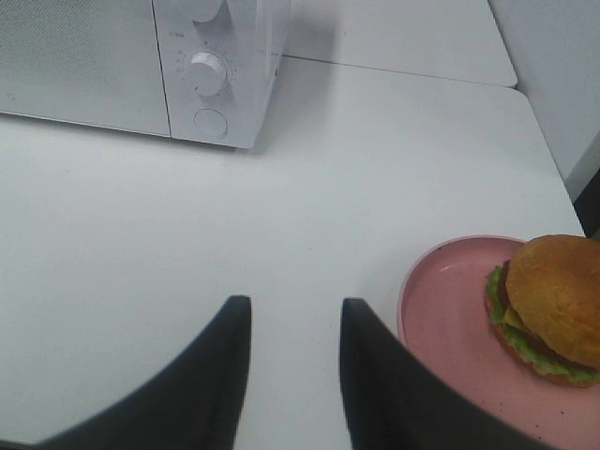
Q1. How far into the scene is the point at <584, 199>, counting from the camera in inches?
A1. 20.6in

Q2. How far into the scene is the point at <577, 338>, counting from the camera in inches?
A2. 12.3in

Q3. How far into the scene is the point at <7, 285>, counting from the camera in inches?
A3. 15.4in

Q4. How far into the scene is the point at <531, 89>, counting from the camera in inches?
A4. 25.7in

Q5. How far into the scene is the point at <237, 20>, counting from the camera in inches?
A5. 16.3in

Q6. How far into the scene is the point at <56, 147>, counting from the camera in inches?
A6. 20.3in

Q7. Estimate depth: the point at <28, 190>. (Unit: inches)
A7. 18.5in

Q8. Between the point at <237, 20> and the point at <531, 89>, how far is it in inches?
A8. 17.5in

